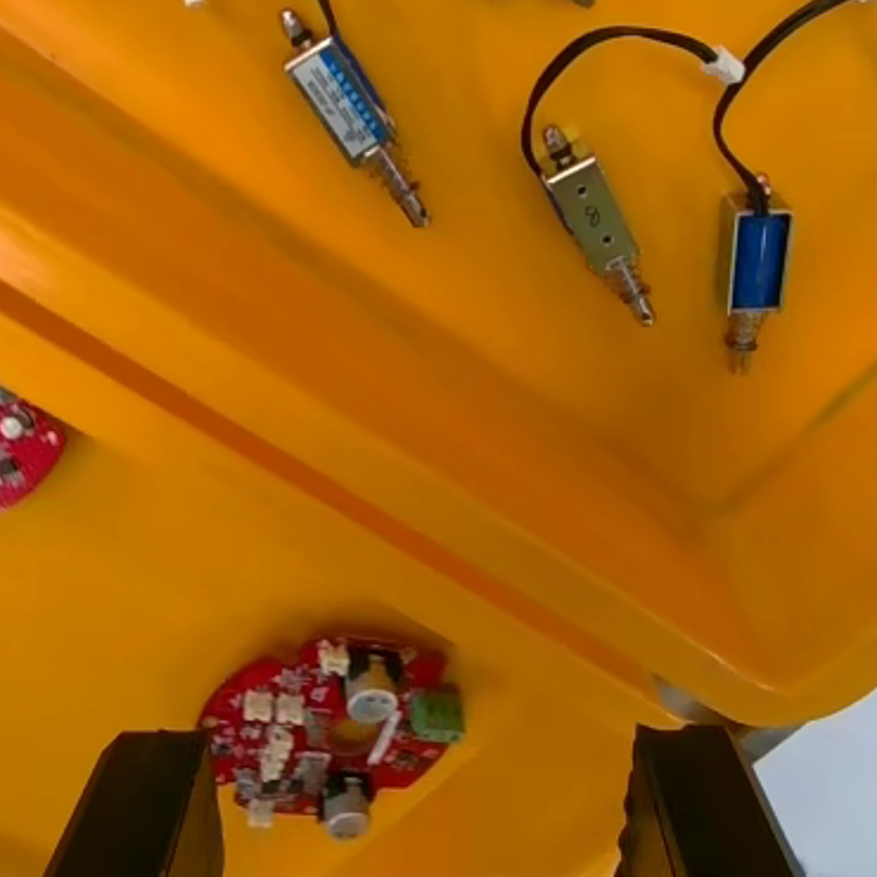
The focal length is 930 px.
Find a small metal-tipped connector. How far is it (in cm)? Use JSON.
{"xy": [577, 186], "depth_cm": 23.2}
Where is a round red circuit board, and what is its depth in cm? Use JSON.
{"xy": [323, 724], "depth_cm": 31.4}
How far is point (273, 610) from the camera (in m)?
0.306
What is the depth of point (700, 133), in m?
0.241
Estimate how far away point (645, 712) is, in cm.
24.1
